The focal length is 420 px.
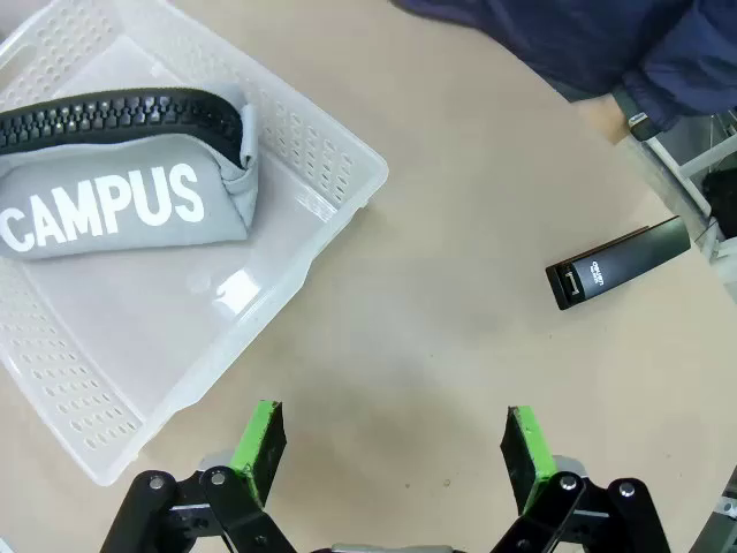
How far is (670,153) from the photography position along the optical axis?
1.403 m

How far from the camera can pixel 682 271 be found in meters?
0.302

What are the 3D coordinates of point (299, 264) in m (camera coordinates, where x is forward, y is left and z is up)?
(0.185, 0.031, 0.010)

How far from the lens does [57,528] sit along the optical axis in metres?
0.207

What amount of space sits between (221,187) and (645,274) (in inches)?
12.68

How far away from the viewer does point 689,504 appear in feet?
0.880

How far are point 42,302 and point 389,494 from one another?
10.80 inches

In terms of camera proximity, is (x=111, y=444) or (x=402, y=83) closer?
(x=111, y=444)

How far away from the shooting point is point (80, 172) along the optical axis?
0.181 meters

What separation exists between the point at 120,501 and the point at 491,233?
1.045ft

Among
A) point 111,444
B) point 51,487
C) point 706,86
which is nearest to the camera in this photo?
point 111,444

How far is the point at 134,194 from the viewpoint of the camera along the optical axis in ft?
0.655

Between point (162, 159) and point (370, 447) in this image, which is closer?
point (162, 159)

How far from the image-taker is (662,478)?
0.880ft

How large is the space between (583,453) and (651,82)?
32.2cm

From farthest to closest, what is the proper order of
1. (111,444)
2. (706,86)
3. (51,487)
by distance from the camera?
(706,86), (51,487), (111,444)

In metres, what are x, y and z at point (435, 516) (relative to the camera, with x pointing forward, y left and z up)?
(0.244, -0.043, -0.152)

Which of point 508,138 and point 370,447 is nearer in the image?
point 370,447

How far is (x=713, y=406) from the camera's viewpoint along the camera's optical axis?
286 millimetres

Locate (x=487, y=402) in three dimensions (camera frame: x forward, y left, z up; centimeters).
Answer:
(26.1, -7.8, -7.7)

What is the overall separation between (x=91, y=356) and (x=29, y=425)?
84 mm

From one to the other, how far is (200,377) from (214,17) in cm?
29.8

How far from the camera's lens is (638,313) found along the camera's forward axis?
287 millimetres
